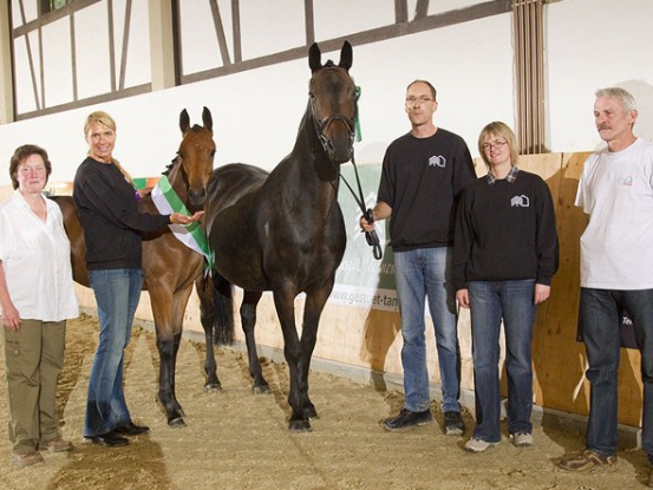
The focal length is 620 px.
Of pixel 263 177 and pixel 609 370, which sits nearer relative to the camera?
pixel 609 370

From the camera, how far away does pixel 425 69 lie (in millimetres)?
4612

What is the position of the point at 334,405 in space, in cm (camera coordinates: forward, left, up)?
(423, -6, -109)

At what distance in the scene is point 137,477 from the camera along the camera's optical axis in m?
3.11

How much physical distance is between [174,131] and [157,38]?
3.85ft

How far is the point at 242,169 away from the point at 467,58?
6.60ft

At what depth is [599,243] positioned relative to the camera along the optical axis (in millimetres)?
2797

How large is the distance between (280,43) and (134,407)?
3620 millimetres

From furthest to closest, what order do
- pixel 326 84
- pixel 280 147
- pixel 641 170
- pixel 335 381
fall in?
1. pixel 280 147
2. pixel 335 381
3. pixel 326 84
4. pixel 641 170

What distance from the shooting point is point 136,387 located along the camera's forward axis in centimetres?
478

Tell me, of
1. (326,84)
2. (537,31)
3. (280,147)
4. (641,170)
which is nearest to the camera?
(641,170)

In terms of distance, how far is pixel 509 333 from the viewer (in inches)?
124

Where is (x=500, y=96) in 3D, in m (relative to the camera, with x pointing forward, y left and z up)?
(4.14, -1.16, 0.99)

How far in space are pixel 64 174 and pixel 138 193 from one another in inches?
241

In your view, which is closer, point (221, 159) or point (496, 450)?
point (496, 450)

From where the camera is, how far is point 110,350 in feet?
11.2

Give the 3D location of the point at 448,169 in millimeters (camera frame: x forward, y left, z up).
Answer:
(3421, -671, 417)

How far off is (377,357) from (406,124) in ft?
5.92

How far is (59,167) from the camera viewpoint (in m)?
9.55

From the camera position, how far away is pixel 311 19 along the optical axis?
5.63 m

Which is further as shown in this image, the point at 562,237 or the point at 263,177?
the point at 263,177

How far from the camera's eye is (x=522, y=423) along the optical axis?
3271mm

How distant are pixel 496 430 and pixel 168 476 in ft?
5.58
